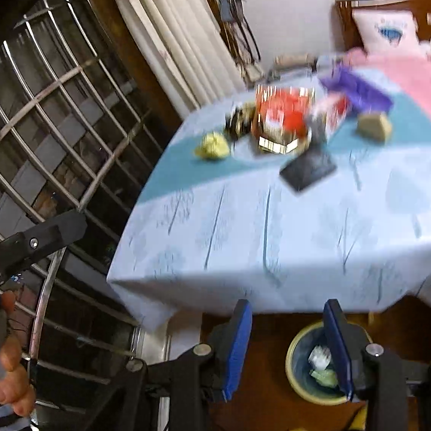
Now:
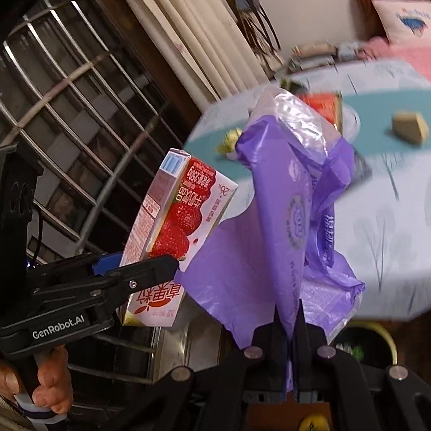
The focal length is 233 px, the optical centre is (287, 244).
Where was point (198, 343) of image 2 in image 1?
[177, 345]
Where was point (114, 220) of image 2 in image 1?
[97, 223]
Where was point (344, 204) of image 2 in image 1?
[309, 195]
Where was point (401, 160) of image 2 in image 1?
[366, 155]
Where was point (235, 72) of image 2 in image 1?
[215, 81]
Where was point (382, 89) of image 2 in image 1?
hidden
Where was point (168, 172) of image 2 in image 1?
moved
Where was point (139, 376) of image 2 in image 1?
hidden
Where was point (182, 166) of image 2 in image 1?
moved
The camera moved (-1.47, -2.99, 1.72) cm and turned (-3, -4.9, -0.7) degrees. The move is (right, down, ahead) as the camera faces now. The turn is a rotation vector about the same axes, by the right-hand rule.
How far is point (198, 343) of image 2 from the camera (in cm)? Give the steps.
Match in image 1: (177, 345)
Lens distortion: too large to triangulate
Estimated depth ≈ 74.8 cm
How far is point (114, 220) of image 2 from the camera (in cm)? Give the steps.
Match in image 1: (97, 223)
Lens distortion: too large to triangulate
Estimated depth ≈ 58.1 cm
